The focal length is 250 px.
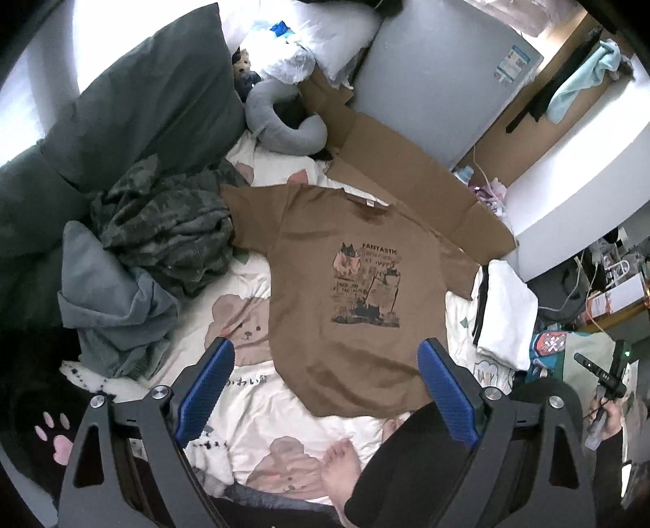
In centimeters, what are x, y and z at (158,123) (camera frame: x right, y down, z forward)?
(-36.5, -32.3, 37.9)

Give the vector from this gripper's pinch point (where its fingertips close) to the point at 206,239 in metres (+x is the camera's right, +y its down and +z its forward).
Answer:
(-0.234, -0.100, 0.319)

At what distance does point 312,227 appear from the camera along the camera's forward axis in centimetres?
66.6

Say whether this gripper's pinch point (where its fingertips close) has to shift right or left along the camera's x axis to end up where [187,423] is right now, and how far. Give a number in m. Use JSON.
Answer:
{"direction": "left", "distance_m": 0.045}

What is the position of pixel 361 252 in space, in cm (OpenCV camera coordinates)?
(9.8, -5.7, 69.0)

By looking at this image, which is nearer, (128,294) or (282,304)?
(128,294)

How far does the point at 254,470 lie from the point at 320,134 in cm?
90.8

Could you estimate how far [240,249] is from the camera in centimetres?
57.9

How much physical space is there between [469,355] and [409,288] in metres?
0.293

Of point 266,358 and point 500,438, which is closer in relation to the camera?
point 500,438

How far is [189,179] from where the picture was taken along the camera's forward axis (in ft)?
1.687

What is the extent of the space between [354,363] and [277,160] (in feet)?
1.929

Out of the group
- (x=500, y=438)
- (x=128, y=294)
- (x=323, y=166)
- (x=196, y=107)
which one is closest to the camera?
(x=500, y=438)

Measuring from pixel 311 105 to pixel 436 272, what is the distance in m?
0.692

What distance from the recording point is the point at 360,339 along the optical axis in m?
0.574

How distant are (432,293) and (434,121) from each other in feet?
1.753

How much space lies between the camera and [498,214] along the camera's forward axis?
691 mm

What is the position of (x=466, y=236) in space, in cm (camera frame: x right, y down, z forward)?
(49.1, -12.8, 77.8)

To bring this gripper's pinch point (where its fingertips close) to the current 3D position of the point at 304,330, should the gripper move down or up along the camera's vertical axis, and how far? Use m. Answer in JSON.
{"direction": "down", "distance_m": 0.094}

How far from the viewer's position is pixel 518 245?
2.178ft

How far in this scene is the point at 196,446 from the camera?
0.362 metres

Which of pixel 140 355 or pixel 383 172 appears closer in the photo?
pixel 140 355

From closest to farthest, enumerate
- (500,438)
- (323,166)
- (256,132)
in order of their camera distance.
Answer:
(500,438) < (256,132) < (323,166)

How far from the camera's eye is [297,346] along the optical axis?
0.526m

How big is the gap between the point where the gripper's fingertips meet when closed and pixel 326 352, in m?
0.426

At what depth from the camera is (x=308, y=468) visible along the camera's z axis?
16.87 inches

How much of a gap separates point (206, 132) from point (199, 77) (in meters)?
0.152
